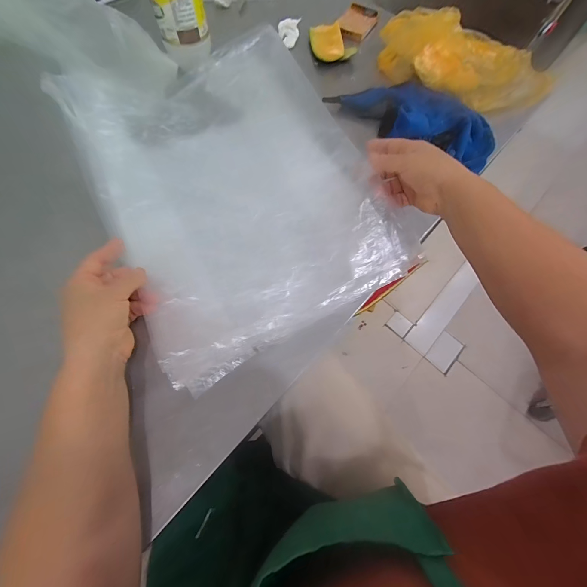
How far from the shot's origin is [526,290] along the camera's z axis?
0.840 feet

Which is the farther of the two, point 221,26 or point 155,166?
point 221,26

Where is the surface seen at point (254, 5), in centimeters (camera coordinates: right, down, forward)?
(-9.0, -66.8, 63.8)

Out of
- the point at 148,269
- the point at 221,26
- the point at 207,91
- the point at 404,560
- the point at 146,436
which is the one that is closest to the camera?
the point at 404,560

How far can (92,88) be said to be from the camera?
1.291 ft

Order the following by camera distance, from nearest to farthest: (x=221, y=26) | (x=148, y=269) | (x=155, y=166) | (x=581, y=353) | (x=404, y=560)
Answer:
(x=404, y=560) → (x=581, y=353) → (x=148, y=269) → (x=155, y=166) → (x=221, y=26)

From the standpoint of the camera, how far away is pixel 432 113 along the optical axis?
1.581 ft

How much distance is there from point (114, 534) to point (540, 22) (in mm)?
1806

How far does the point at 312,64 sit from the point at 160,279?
1.848 ft

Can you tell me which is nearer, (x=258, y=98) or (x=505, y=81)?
(x=258, y=98)

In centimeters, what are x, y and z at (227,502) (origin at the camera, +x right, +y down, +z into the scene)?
(-9.1, 29.0, 38.2)

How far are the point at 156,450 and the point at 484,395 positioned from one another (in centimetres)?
125.9

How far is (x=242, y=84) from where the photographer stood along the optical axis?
45.1 centimetres

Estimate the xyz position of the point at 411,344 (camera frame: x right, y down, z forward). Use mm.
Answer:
(509, 220, 1188)

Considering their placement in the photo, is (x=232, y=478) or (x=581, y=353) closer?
(x=581, y=353)

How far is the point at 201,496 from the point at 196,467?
104mm

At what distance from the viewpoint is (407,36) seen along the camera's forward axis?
51.3 centimetres

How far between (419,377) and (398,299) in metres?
0.339

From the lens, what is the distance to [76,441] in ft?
0.725

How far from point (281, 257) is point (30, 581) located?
13.39 inches

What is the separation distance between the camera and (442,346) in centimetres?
119.6

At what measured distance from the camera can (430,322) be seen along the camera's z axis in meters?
1.225

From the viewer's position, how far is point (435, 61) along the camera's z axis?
49.7 cm
